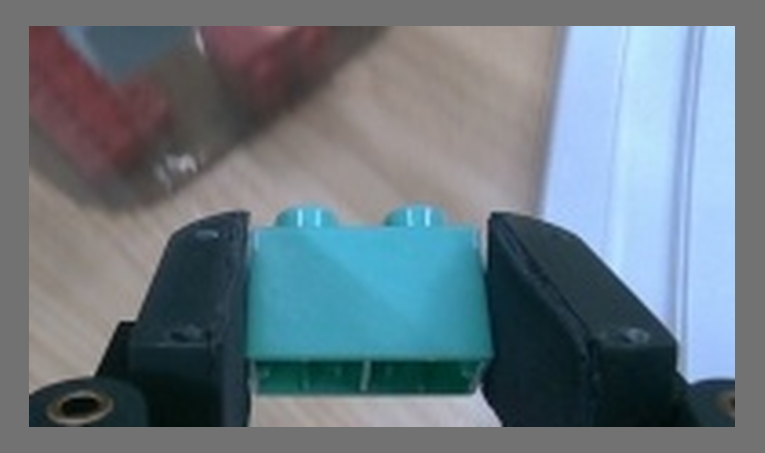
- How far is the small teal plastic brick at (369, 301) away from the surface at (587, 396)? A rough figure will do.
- 31 millimeters
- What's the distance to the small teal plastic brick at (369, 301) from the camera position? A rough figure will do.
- 95 millimeters
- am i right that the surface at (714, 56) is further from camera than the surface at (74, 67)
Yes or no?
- Yes
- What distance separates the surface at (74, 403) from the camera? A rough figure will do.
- 67 millimeters
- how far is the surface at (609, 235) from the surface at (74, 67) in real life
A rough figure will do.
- 138 millimeters
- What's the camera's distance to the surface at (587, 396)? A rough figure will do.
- 73 millimeters
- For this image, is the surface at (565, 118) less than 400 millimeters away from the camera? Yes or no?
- Yes
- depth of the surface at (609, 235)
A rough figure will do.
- 212 millimeters
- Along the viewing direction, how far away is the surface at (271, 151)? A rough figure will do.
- 235 millimeters
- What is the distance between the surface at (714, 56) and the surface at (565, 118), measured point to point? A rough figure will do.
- 48 millimeters
